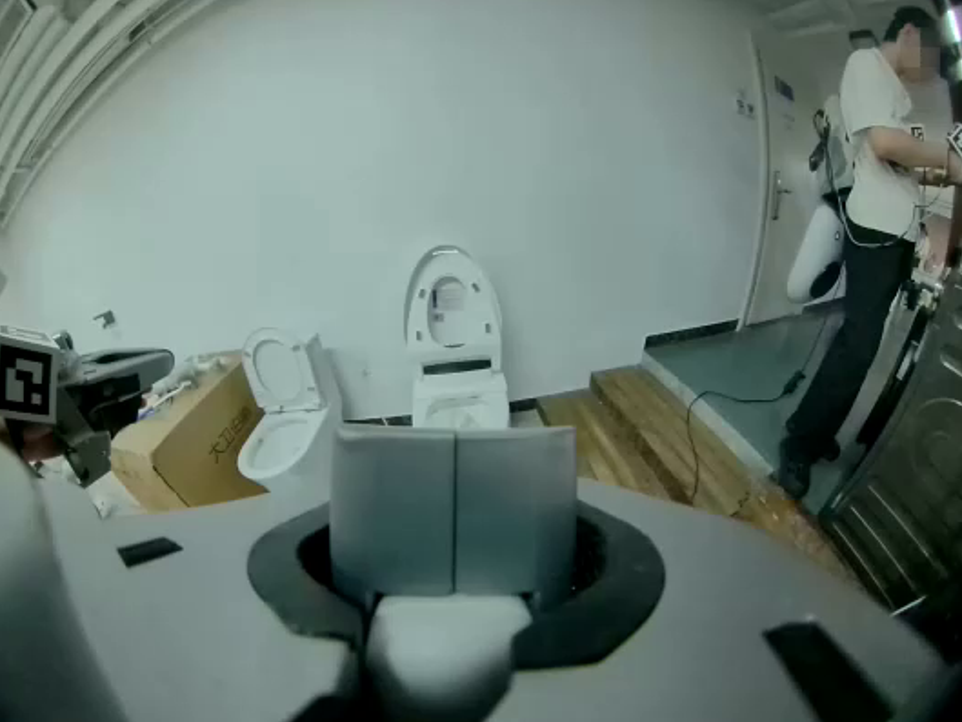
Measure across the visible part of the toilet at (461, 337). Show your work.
Real span ≈ 40.4 cm
Edges: (405, 342), (500, 335)
Apparent span = √((500 − 405)² + (342 − 335)²) = 95 px
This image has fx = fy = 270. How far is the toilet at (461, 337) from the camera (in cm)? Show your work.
Depth = focal length × real span / apparent span = 270 × 40.4 / 95 = 114.8 cm
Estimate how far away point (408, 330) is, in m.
1.163
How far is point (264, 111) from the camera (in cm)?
87.3
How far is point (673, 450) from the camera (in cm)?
96.6
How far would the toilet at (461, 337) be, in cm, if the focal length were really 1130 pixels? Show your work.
Depth = focal length × real span / apparent span = 1130 × 40.4 / 95 = 480.5 cm
